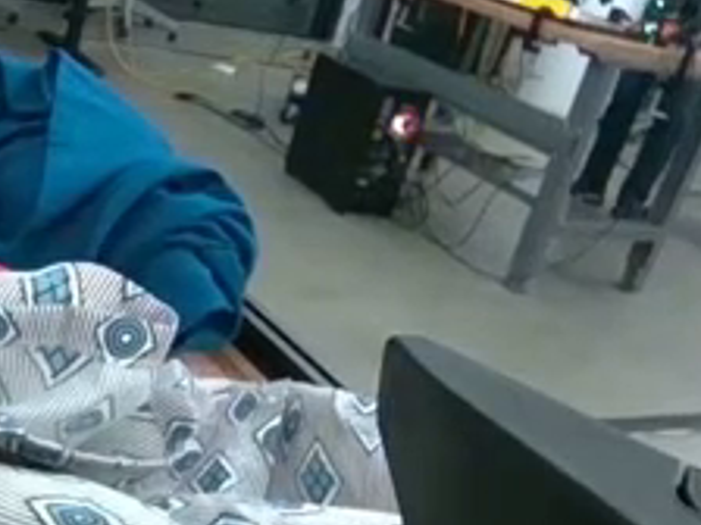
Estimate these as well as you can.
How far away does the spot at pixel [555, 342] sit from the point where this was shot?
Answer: about 294.5 centimeters
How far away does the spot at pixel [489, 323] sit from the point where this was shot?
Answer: about 292.6 centimeters
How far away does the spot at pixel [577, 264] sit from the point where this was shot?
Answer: about 361.1 centimeters
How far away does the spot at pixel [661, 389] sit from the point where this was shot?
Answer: about 284.4 centimeters
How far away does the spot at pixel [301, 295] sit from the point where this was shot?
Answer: about 271.5 centimeters
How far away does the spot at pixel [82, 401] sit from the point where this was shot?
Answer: about 33.1 centimeters
